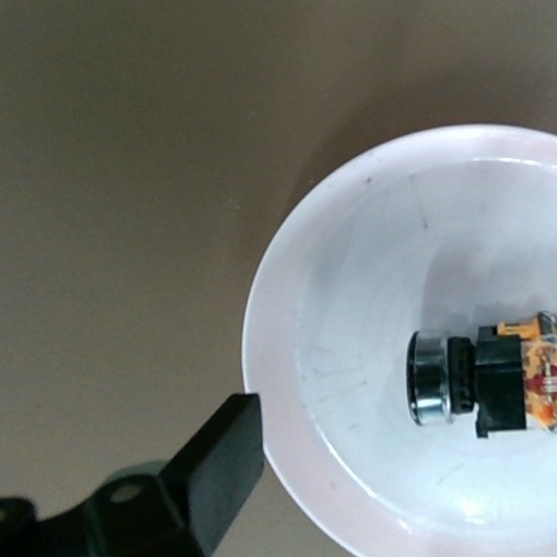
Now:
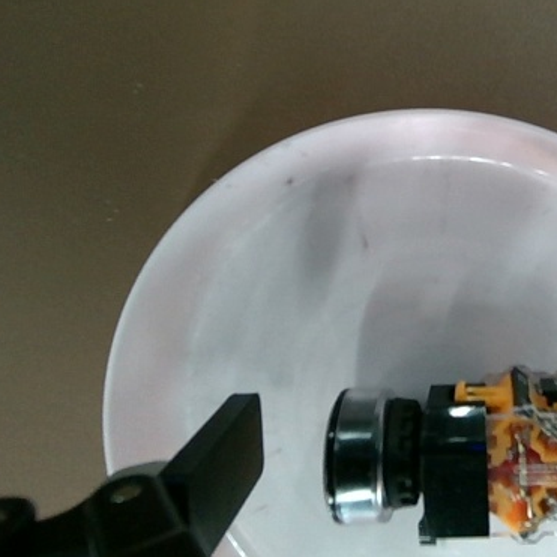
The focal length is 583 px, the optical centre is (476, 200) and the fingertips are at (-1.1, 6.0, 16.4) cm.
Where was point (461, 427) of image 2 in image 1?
[504, 353]
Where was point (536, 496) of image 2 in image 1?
out of view
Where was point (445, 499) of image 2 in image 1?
[493, 403]
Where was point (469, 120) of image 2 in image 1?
[501, 131]
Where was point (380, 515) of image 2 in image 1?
[448, 418]
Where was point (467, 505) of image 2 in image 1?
[510, 407]
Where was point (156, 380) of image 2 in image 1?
[275, 333]
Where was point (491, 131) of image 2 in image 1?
[518, 138]
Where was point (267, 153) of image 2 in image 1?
[354, 162]
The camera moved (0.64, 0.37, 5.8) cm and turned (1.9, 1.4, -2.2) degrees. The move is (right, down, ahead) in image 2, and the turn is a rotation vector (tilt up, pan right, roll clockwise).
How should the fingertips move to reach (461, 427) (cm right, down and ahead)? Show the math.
Same point in image 1: (504, 353)
Lens distortion: small
Corrected for the turn = (504, 353) rotated by (-1.9, -1.4, 2.2) degrees = (484, 374)
Shift in y = 374 - 427 = -53 px
Pixels from centre = 374 - 200 = 174 px
Depth = (focal length * move down - pixels from centre * move ahead) / shift = (583 * 0.37 - 174 * 5.8) / (-53) = (215.71 - 1009.2) / (-53) = -793.49 / (-53) = 15.0 cm
Right of the camera = (x - centre x) * depth / focal length = (461 - 476) * 15.0 / 583 = -0.4 cm
Down from the camera = (y - centre y) * depth / focal length = (427 - 200) * 15.0 / 583 = 5.8 cm
Offset = (right, down, depth) - fingertips = (-0.4, 5.8, 15.0) - (-1.1, 6.0, 16.4) = (0.7, -0.2, -1.4) cm
Between the fingers? yes
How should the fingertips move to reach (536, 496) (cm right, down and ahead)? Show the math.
Same point in image 1: out of view, so can't triangulate
Estimated depth ~ 14.9 cm
Right of the camera = (x - centre x) * depth / focal length = (536 - 476) * 14.9 / 583 = 1.5 cm
Down from the camera = (y - centre y) * depth / focal length = (496 - 200) * 14.9 / 583 = 7.6 cm
Offset = (right, down, depth) - fingertips = (1.5, 7.6, 14.9) - (-1.1, 6.0, 16.4) = (2.6, 1.6, -1.5) cm
Between the fingers? maybe
